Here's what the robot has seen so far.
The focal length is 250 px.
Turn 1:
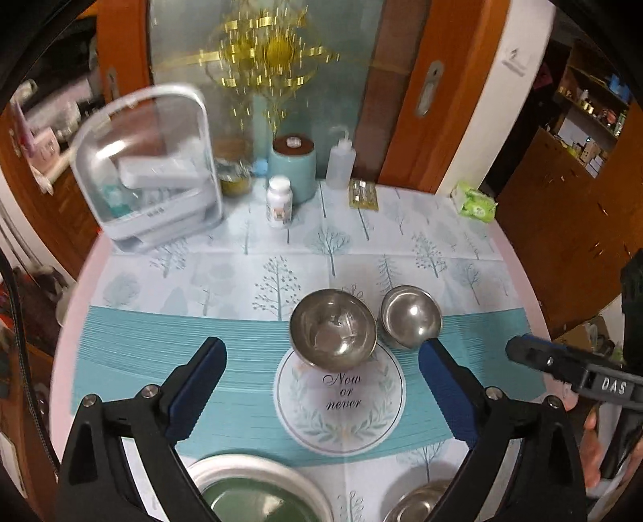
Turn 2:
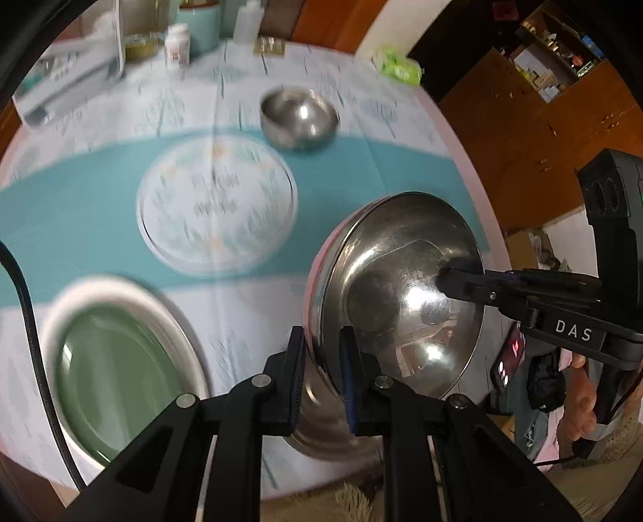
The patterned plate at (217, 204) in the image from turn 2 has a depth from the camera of 263mm.
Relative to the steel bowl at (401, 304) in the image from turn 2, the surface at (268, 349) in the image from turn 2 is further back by 78mm.
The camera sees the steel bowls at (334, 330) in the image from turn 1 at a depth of 353mm.
